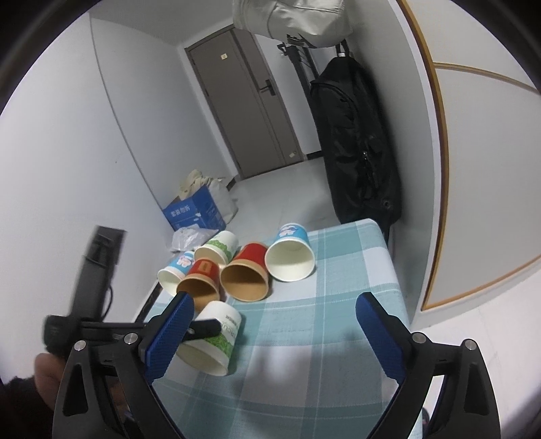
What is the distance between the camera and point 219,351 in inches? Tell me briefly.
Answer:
6.6 inches or so.
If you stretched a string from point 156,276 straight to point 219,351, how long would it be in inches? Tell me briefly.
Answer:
Estimated: 40.2 inches.
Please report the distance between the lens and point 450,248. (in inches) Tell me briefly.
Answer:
Somewhere near 10.5 inches.
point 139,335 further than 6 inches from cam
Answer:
no
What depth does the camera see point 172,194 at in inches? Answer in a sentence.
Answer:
It's 49.8 inches away.
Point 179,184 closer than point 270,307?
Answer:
no
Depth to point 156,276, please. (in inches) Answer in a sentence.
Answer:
It's 38.9 inches away.
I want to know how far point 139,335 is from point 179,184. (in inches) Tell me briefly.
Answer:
Around 58.5 inches, point to point.
